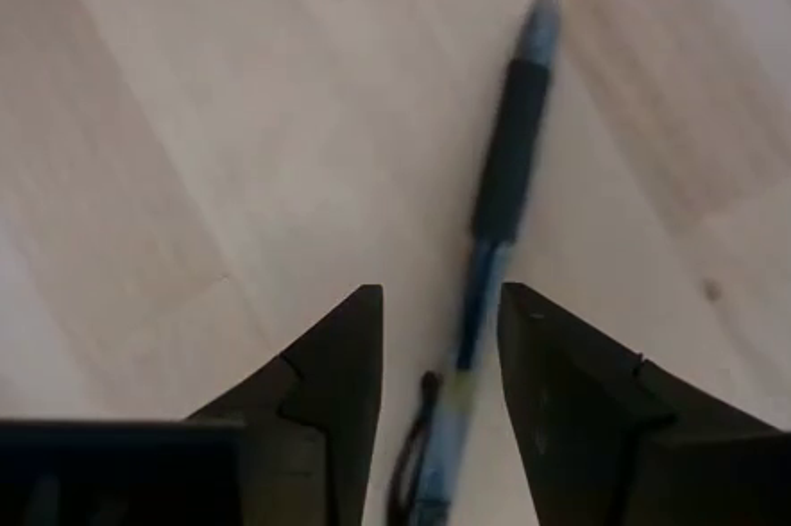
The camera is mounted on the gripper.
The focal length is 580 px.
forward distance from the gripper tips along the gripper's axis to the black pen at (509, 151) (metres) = 0.026
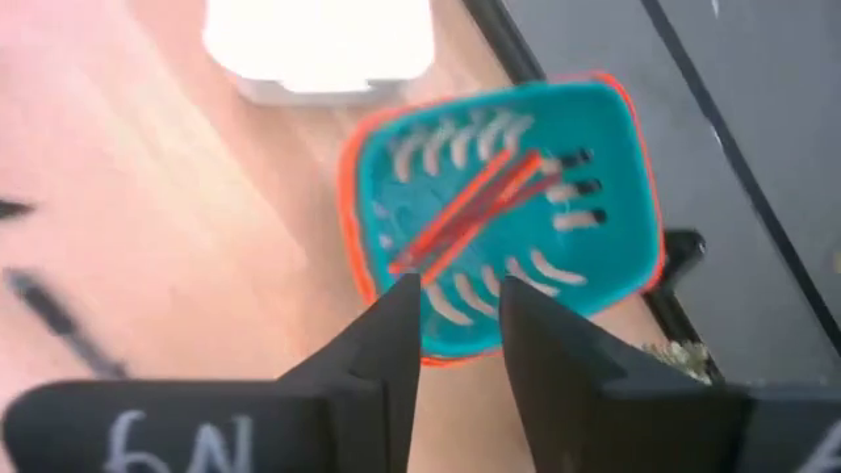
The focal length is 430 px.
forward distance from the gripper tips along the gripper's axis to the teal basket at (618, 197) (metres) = 0.245
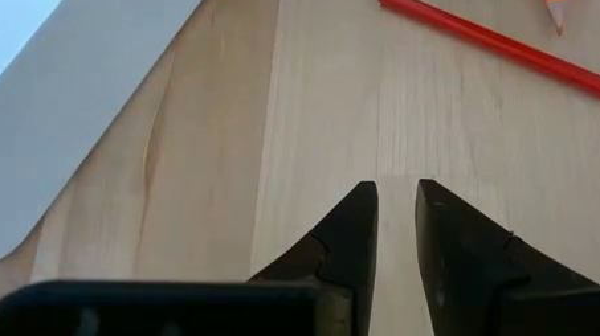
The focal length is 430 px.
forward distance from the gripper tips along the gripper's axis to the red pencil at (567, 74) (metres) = 0.061
